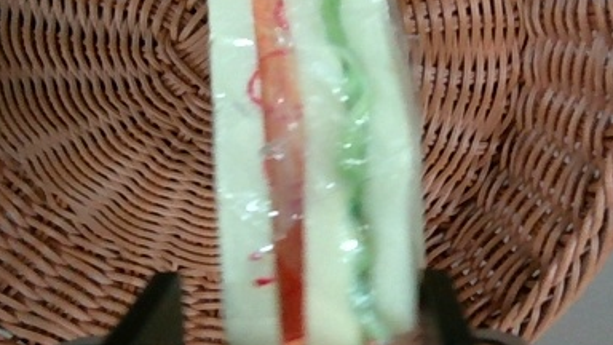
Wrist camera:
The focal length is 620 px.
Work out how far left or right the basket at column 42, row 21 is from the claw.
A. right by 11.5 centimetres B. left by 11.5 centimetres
B.
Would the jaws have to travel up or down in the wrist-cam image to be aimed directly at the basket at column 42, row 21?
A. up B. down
A.
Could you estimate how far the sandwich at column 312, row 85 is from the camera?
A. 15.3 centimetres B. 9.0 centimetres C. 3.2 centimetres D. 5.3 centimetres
A.
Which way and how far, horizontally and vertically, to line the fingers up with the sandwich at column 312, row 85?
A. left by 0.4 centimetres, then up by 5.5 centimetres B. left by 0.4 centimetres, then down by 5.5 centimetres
A.
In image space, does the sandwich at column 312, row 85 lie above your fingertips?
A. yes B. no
A.
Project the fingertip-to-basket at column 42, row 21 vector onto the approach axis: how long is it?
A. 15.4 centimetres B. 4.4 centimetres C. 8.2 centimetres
C.
